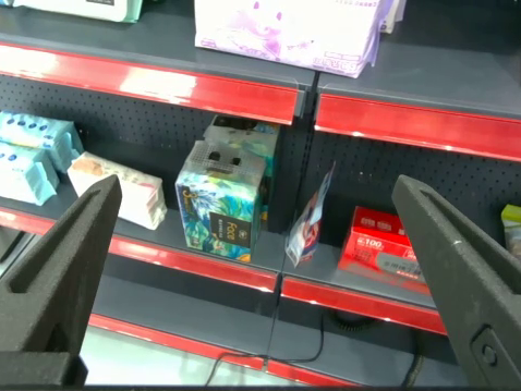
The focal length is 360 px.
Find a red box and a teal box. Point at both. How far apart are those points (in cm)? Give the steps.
Red box: at (377, 244), depth ≈ 59.8 cm
Teal box: at (219, 179), depth ≈ 56.7 cm
Difference in the image plane ≈ 28.7 cm
Depth difference = 59.8 − 56.7 = 3.1 cm
Total distance = √(difference in the image plane² + depth difference²) = √(28.7² + 3.1²) = 28.9 cm
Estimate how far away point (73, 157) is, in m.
0.846
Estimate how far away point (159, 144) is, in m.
0.875
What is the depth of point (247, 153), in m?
0.606
